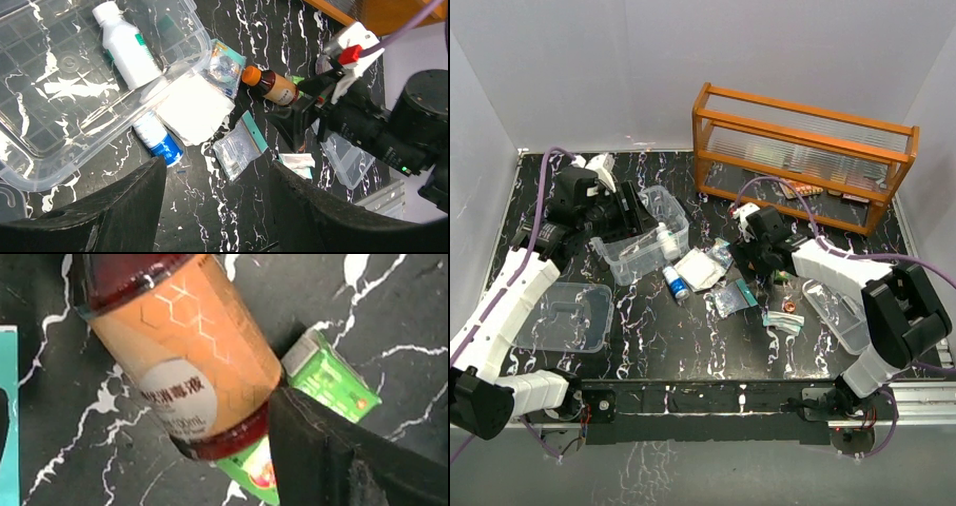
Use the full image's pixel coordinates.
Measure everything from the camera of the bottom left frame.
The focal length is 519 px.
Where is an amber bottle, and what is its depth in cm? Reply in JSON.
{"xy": [164, 333], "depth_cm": 14.3}
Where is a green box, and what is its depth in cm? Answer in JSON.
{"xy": [328, 378], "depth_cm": 17.8}
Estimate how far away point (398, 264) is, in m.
0.192
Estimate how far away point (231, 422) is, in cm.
15.3
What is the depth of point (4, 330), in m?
0.180
